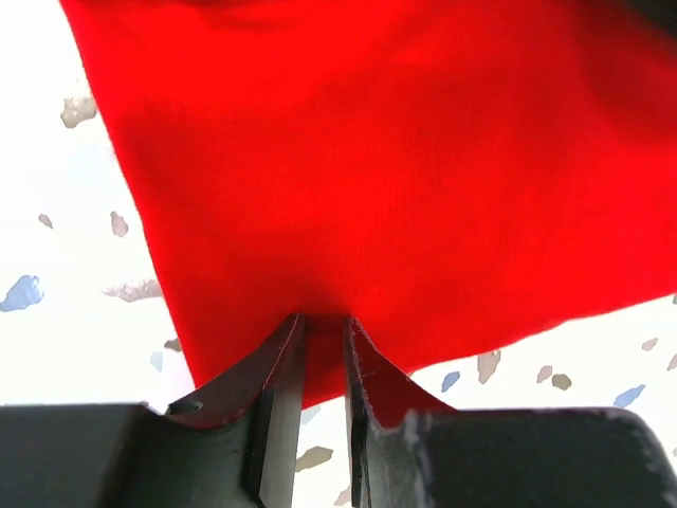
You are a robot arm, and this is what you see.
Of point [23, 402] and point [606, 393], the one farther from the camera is point [606, 393].
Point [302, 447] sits 6.7 in from the camera.
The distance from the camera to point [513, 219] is 5.9 in.
